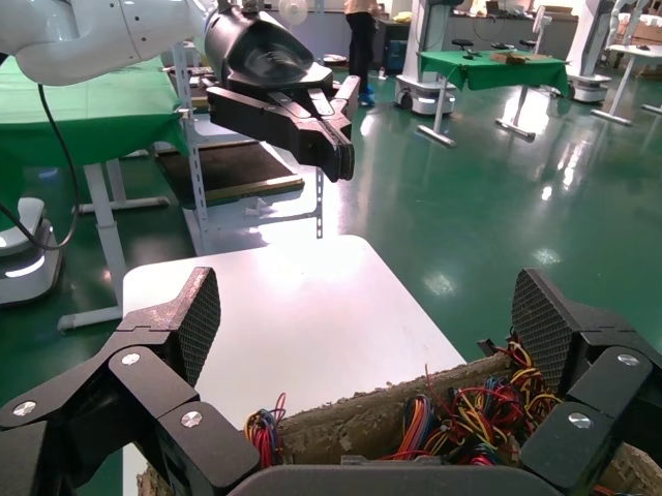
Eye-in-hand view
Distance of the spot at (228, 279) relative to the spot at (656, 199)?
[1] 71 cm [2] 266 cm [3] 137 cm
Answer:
[2] 266 cm
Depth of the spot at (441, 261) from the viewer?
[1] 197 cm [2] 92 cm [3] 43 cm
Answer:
[1] 197 cm
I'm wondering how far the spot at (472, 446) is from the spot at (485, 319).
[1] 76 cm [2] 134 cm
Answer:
[2] 134 cm
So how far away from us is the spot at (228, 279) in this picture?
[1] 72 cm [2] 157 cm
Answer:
[1] 72 cm
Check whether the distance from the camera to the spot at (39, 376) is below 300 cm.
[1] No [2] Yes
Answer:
[2] Yes
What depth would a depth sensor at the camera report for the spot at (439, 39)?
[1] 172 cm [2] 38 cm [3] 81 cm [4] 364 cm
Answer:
[4] 364 cm
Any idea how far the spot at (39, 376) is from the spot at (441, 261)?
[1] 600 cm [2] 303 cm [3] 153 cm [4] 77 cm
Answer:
[3] 153 cm
